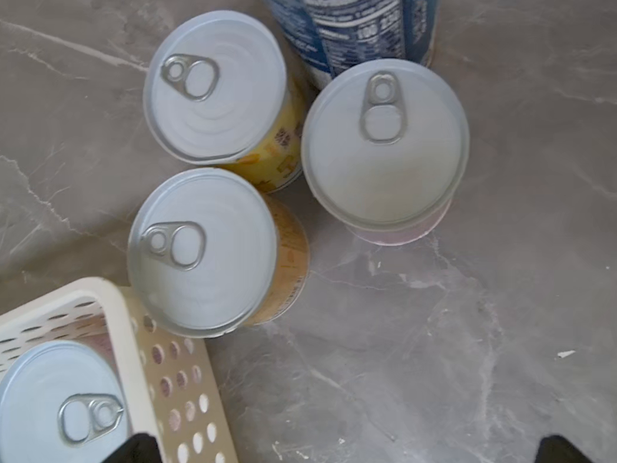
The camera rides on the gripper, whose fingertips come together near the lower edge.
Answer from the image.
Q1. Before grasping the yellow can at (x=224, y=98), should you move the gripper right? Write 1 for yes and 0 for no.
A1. 0

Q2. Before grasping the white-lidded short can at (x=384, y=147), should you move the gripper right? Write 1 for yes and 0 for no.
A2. 1

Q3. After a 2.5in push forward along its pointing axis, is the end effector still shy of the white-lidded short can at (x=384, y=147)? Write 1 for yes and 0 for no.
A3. 1

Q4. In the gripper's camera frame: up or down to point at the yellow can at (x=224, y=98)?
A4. Up.

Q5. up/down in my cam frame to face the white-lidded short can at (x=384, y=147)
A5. Up.

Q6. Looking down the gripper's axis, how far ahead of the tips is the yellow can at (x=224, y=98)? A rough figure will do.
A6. 6in.

